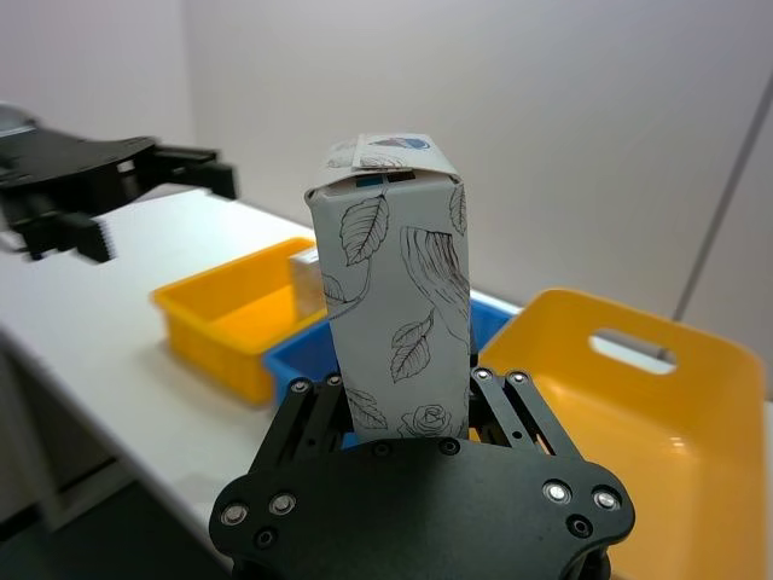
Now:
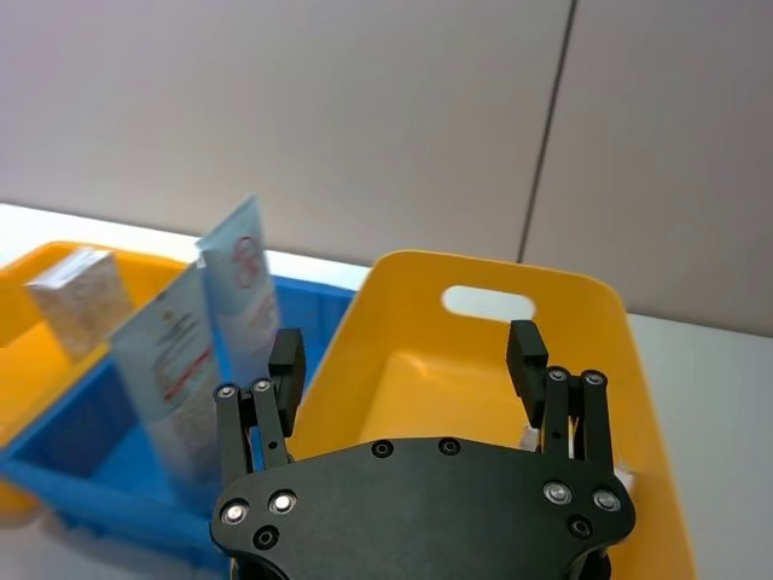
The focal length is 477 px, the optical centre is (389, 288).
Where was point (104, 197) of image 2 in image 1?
hidden
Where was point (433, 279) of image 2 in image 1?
[584, 318]
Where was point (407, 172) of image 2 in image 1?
[582, 234]
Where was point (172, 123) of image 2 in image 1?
hidden
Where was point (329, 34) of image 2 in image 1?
[542, 118]
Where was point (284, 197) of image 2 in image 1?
[472, 237]
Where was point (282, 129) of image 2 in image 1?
[485, 184]
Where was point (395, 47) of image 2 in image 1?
[594, 134]
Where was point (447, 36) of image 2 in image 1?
[640, 131]
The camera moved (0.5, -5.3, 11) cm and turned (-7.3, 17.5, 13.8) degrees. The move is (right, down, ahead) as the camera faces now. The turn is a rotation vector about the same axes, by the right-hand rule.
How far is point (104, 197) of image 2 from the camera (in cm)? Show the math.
Match in image 1: hidden, so can't triangulate
Estimated depth ≈ 62.5 cm
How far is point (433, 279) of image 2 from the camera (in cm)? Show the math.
Match in image 1: (584, 318)
Lens distortion: small
Corrected for the turn = (584, 318) rotated by (7.3, -17.5, -13.8) degrees = (424, 230)
Disparity in y = 230 − 279 = -49 px
Pixels from centre = 230 − 288 = -58 px
Depth = (focal length × move down − pixels from centre × move ahead) / disparity = (477 × (-5.3) − (-58) × 11) / (-49) = (-2528.1 − (-638)) / (-49) = -1890.1 / (-49) = 38.6 cm
